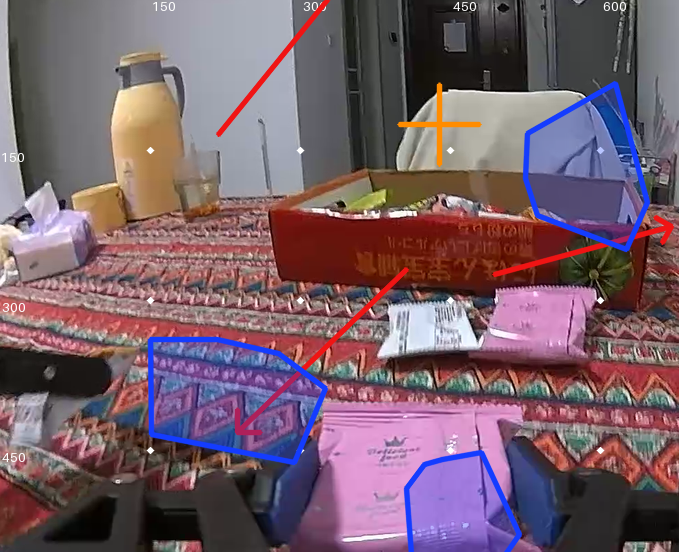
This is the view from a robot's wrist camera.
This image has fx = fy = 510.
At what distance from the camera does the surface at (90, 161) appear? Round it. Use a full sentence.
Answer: Measured from the camera, the surface at (90, 161) is 3.6 m away.
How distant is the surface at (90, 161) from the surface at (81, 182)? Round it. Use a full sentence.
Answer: The surface at (90, 161) lies at a distance from the surface at (81, 182) of about 0.2 m.
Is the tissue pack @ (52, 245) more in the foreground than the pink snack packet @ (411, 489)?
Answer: No
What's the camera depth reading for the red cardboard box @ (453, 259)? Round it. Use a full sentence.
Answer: In camera coordinates, the red cardboard box @ (453, 259) has a depth of 0.4 m.
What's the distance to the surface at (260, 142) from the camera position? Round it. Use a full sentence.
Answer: The z-distance from the camera to the surface at (260, 142) is 3.1 m.
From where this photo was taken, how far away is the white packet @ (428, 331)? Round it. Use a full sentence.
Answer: Judging by eye, the white packet @ (428, 331) is 0.3 m from the camera.
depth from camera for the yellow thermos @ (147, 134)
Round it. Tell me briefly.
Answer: The depth of the yellow thermos @ (147, 134) is 0.8 m.
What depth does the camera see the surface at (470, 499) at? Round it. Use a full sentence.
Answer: Judging by eye, the surface at (470, 499) is 0.1 m from the camera.
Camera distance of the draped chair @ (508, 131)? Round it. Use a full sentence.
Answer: The distance from the camera to the draped chair @ (508, 131) is 1.2 m.
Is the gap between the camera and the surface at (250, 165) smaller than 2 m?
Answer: No
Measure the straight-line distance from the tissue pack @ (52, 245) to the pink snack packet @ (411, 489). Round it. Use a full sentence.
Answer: The real-world distance between the tissue pack @ (52, 245) and the pink snack packet @ (411, 489) is approximately 0.6 m.
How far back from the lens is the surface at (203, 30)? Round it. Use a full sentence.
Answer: The surface at (203, 30) lies at roughly 2.9 m from the camera.
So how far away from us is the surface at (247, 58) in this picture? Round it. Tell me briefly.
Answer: The surface at (247, 58) sits 2.9 m from the camera.
